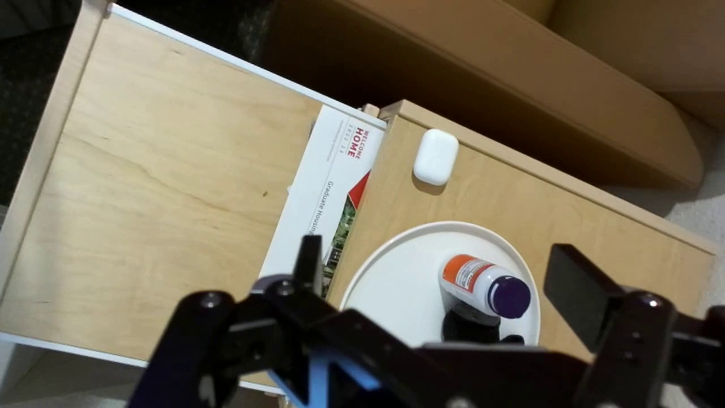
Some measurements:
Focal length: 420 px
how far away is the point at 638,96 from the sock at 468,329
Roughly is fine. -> 43 centimetres
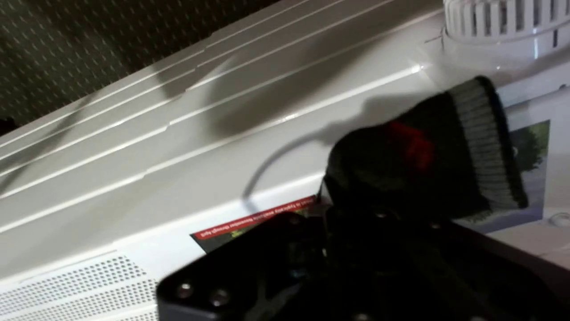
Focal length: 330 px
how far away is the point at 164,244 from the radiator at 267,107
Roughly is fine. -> 13 centimetres
